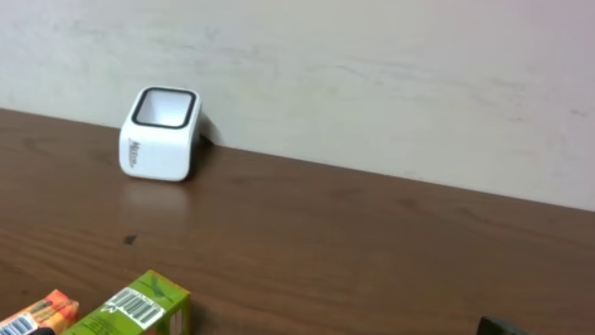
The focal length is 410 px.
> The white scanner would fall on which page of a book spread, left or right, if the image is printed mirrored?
right
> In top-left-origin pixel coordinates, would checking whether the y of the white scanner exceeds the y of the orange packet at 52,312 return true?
no
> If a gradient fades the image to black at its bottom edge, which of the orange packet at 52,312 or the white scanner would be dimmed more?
the orange packet
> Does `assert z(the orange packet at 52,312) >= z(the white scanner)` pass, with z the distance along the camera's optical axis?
no
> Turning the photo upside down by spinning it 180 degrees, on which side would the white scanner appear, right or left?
right
